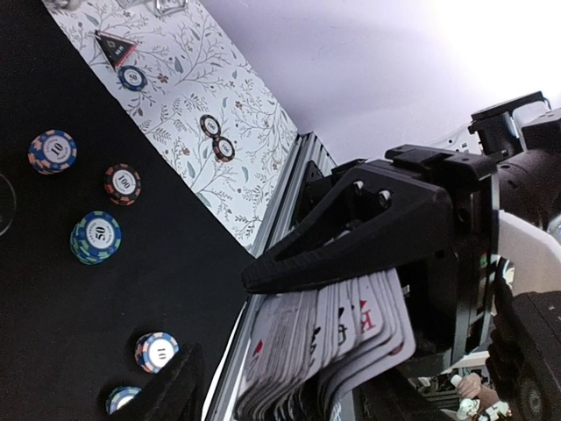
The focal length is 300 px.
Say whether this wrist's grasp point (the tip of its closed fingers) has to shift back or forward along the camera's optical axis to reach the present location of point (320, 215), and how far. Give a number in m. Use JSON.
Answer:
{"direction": "forward", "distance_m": 0.041}

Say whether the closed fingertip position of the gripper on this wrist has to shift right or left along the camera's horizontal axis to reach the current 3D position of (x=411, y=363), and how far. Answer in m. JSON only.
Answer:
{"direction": "right", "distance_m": 0.057}

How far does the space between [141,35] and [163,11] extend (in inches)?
3.48

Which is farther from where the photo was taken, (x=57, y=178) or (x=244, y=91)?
(x=244, y=91)

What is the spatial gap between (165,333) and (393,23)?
665mm

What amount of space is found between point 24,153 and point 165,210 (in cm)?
16.5

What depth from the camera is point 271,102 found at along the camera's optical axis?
2.002 ft

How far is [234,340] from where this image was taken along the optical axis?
13.72 inches

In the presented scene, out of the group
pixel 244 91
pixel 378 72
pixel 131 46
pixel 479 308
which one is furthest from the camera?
pixel 378 72

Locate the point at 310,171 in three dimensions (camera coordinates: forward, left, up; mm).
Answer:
(627, -70, 74)

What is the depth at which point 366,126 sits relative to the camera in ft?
2.269

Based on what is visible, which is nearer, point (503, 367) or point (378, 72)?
point (503, 367)

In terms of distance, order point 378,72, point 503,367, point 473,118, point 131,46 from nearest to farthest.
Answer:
point 503,367 < point 131,46 < point 473,118 < point 378,72

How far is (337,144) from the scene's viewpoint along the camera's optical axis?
2.440 feet

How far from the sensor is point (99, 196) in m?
0.256

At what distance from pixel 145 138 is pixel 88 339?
22.9 centimetres

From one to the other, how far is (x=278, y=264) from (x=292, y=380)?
0.050 metres

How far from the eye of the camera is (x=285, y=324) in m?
0.092

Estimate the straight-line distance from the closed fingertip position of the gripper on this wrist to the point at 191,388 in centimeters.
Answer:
3.1

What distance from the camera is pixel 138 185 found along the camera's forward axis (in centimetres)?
28.5

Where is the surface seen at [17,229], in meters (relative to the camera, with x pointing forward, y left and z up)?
(0.181, 0.214, -0.019)

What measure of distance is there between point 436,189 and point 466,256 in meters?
0.030

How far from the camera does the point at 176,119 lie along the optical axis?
37.5cm

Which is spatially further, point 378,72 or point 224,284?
point 378,72

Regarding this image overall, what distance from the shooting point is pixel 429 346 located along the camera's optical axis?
10.9 cm

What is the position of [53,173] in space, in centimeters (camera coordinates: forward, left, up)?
(21.4, 20.1, 3.0)

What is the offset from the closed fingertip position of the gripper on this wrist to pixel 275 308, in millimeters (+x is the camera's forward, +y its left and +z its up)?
(9, 1, 15)
